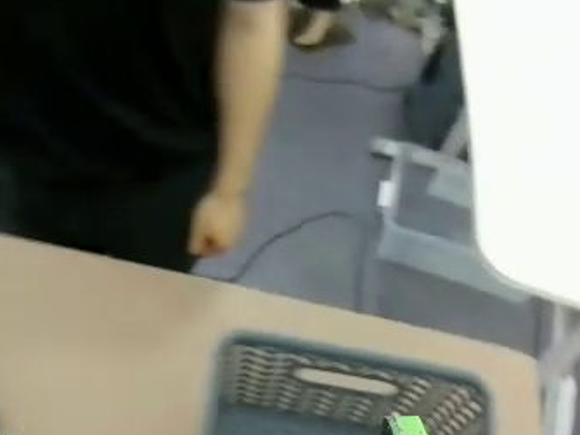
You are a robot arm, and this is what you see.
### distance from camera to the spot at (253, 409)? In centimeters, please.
~55.2 centimetres

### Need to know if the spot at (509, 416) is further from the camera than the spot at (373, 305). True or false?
False

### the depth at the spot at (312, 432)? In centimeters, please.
~54.9 centimetres

